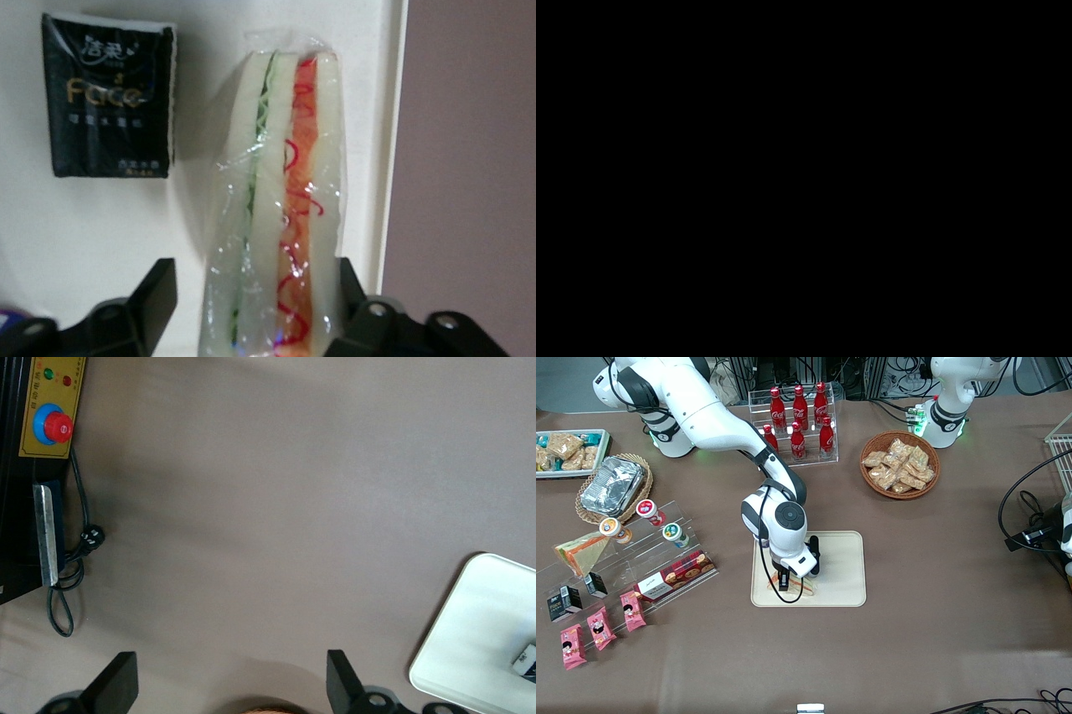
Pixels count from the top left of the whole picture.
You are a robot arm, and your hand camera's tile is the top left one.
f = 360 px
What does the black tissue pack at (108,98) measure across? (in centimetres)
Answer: I'd estimate 5.3 centimetres.
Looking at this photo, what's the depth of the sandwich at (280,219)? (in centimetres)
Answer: Around 13.5 centimetres.
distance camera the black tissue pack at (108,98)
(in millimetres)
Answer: Somewhere near 158 millimetres.
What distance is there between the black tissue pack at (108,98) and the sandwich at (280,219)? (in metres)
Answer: About 0.093 metres, straight-line.
